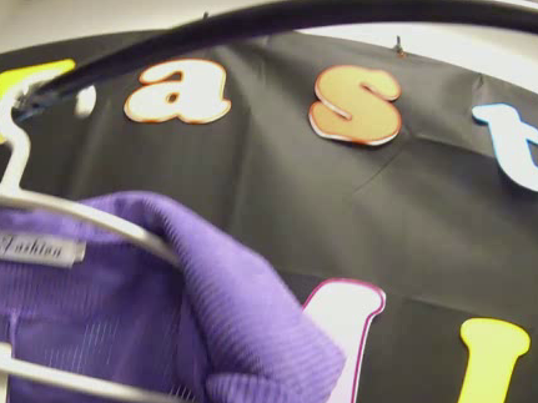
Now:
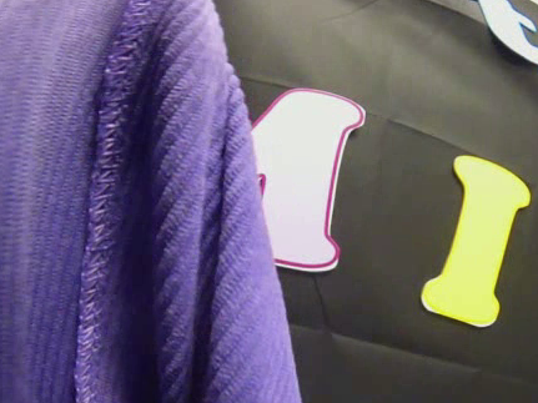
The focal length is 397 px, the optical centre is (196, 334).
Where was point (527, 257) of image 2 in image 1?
[526, 398]
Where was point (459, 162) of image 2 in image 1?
[466, 327]
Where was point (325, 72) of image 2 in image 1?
[352, 255]
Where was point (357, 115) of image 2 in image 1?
[379, 300]
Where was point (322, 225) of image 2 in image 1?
[349, 402]
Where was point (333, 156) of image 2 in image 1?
[358, 344]
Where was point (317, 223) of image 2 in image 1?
[345, 402]
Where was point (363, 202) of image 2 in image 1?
[383, 378]
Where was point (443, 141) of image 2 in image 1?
[453, 309]
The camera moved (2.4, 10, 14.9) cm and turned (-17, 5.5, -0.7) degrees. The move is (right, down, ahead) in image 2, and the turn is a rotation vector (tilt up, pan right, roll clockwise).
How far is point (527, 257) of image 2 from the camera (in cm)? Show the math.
Same point in image 1: (526, 398)
Lens distortion: too large to triangulate
Estimated depth ≈ 45.6 cm
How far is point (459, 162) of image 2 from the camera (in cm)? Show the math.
Same point in image 1: (466, 327)
Lens distortion: too large to triangulate
Estimated depth ≈ 43.2 cm
